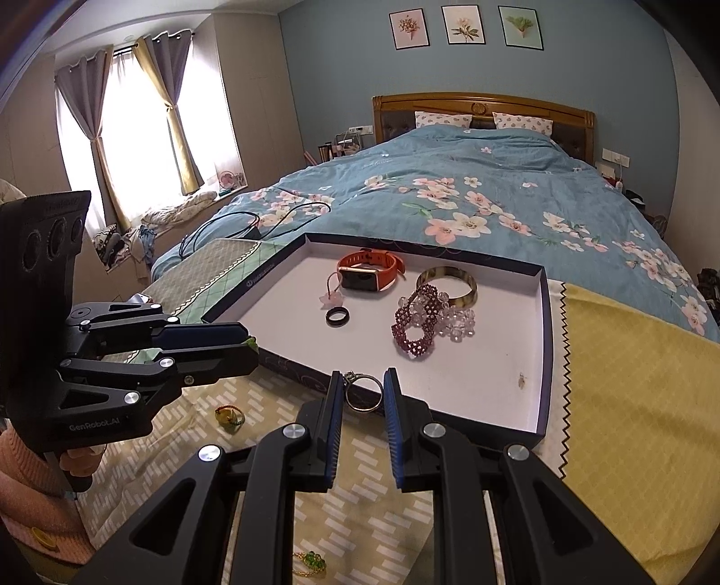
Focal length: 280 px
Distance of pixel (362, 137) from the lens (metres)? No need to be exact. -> 2.21 metres
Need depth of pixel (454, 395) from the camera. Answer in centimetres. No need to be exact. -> 18 centimetres
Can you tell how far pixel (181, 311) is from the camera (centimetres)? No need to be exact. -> 32 centimetres
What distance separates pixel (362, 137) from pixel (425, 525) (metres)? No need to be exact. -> 2.73 metres
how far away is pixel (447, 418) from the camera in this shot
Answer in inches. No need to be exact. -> 6 inches
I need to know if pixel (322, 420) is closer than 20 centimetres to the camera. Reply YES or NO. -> YES
